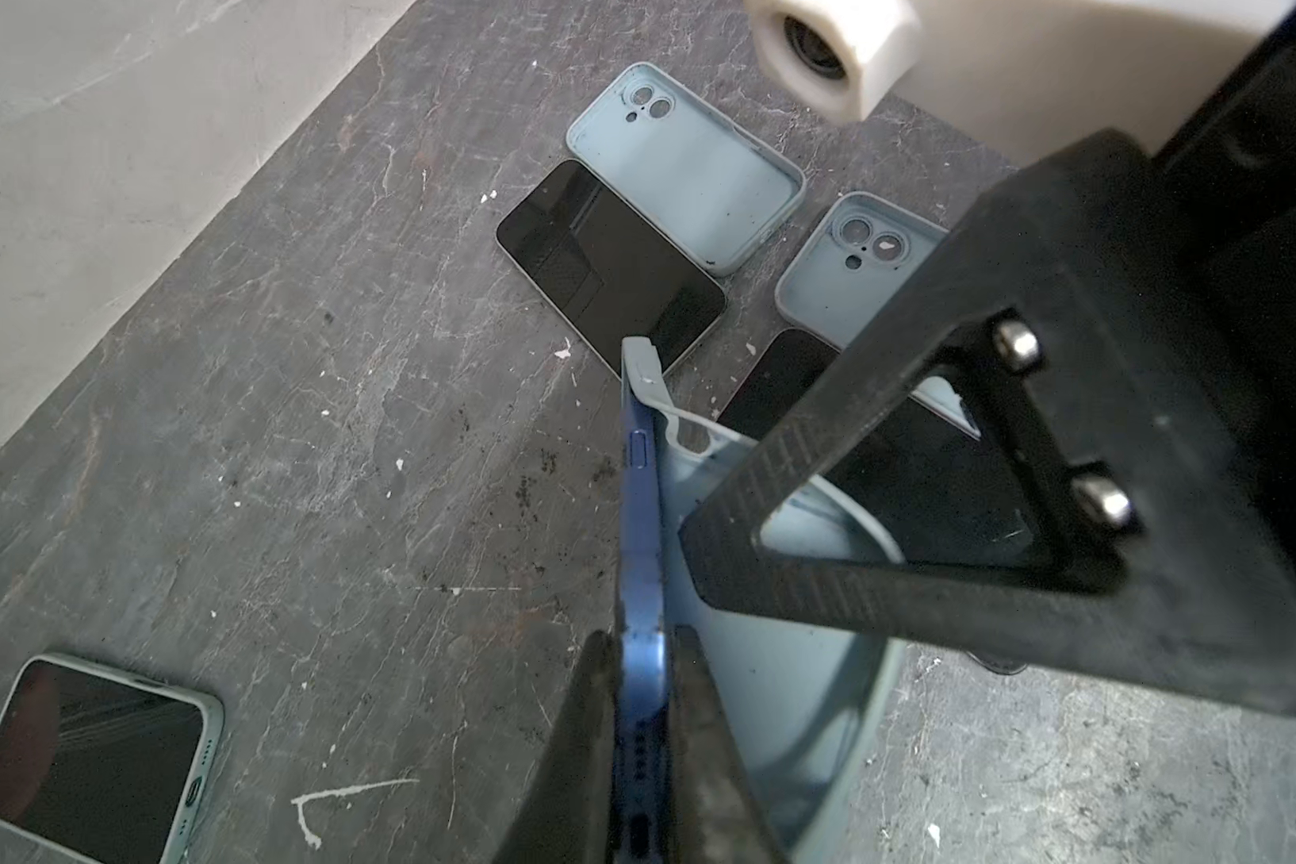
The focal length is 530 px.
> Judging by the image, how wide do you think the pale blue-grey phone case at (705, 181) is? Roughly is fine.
Roughly 77 mm
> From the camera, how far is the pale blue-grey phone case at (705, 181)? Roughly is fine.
Roughly 313 mm
